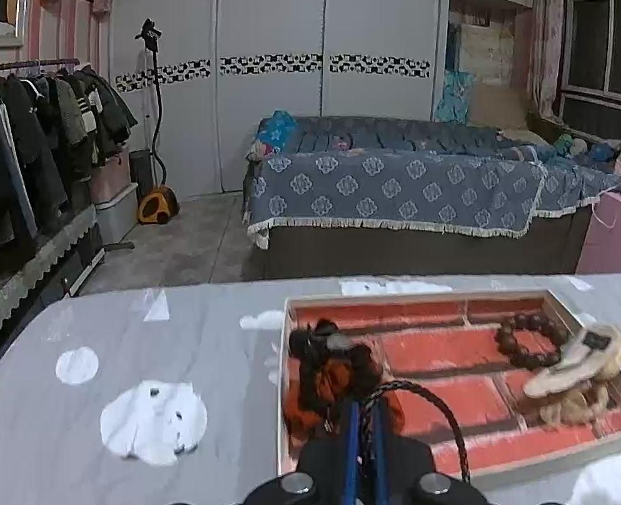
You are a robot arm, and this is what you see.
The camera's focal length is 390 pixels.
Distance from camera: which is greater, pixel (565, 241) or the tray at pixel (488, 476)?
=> pixel (565, 241)
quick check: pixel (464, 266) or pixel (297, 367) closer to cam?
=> pixel (297, 367)
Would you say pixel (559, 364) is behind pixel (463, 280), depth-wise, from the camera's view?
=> no
